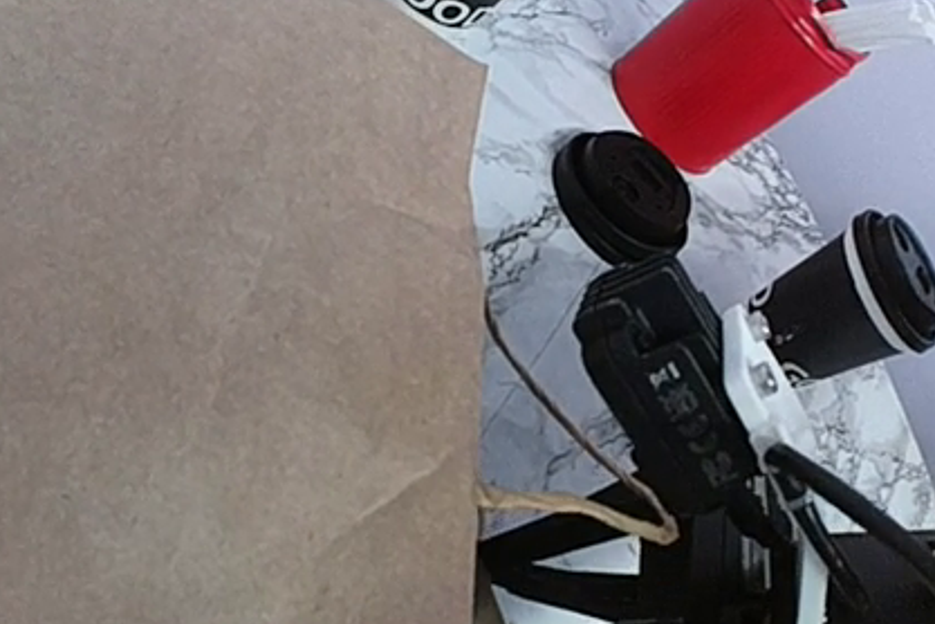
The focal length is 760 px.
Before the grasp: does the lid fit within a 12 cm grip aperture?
yes
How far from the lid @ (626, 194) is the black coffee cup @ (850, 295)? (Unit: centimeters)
14.0 cm
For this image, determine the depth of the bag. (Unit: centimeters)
11.0 cm
